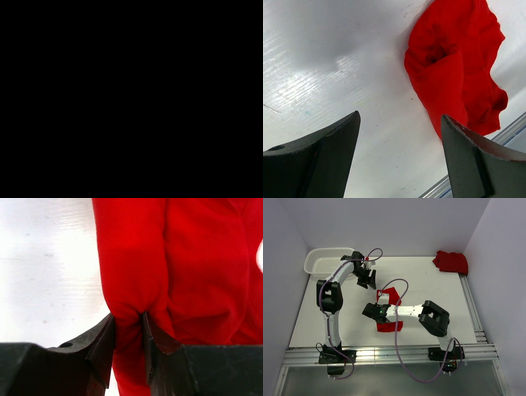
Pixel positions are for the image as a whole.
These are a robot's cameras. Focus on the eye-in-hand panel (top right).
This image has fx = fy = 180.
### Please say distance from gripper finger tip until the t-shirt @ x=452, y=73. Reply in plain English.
The t-shirt @ x=452, y=73 sits 3.8 inches from the gripper's fingertips.

